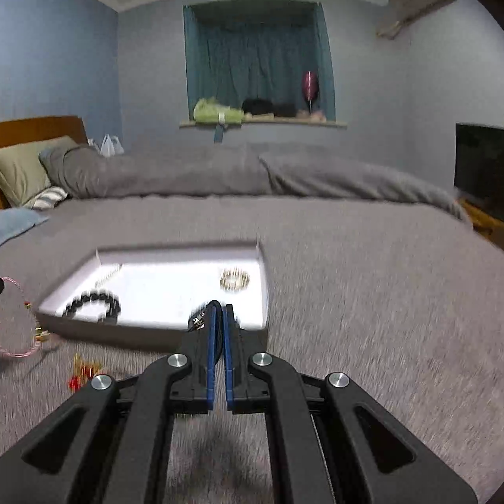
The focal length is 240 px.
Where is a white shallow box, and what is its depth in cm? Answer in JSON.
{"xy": [159, 284], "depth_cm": 34.3}
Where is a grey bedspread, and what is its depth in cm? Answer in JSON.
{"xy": [391, 295], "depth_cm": 25.4}
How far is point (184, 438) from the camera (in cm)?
13.6
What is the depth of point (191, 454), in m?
0.123
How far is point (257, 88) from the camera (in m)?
2.356
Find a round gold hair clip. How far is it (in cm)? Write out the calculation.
Location: (235, 279)
Edge pixels: (220, 279), (249, 279)
Span in the image = 249 − 220 = 29 px
Actual span ≈ 4.0 cm
Depth = focal length × actual span ÷ span in the image = 240 × 4.0 ÷ 29 = 33.1 cm
